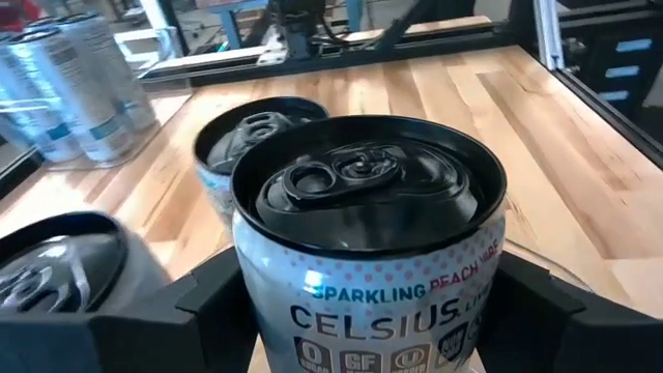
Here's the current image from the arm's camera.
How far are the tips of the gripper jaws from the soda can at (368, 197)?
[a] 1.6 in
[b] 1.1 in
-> a
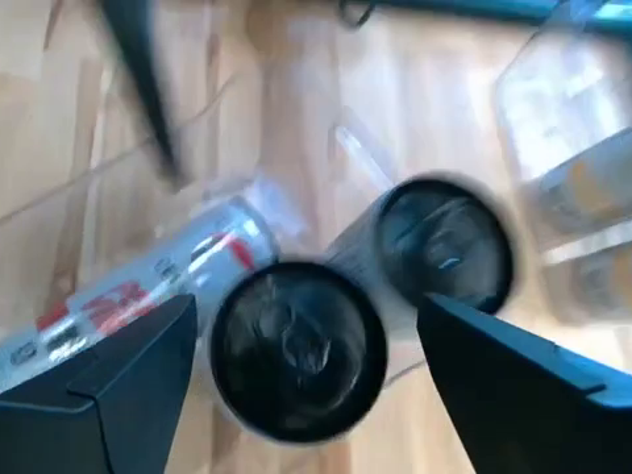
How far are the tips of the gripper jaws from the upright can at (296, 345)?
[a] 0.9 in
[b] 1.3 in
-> a
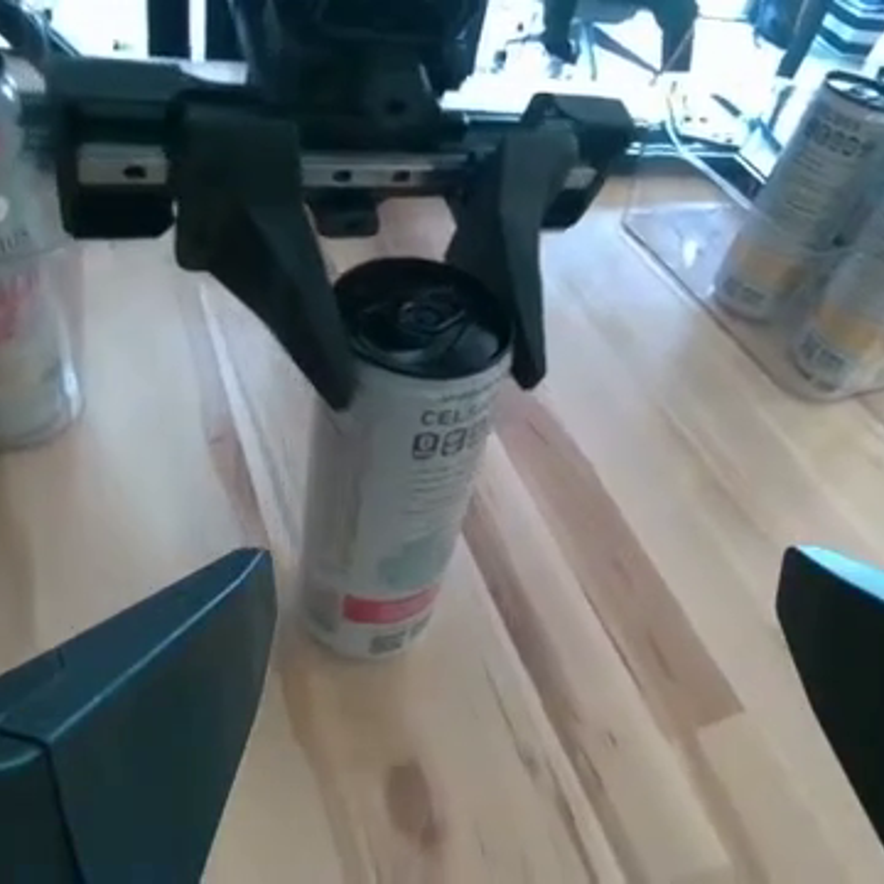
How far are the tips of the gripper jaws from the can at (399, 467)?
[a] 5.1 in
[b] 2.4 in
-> a
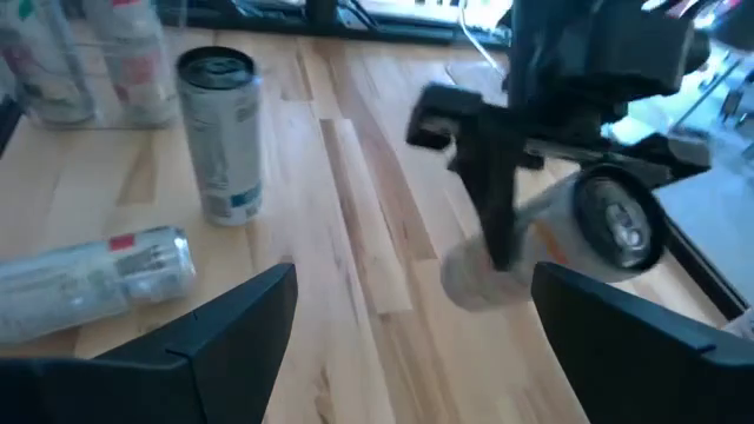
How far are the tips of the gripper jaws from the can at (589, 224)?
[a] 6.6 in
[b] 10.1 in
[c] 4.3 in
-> c
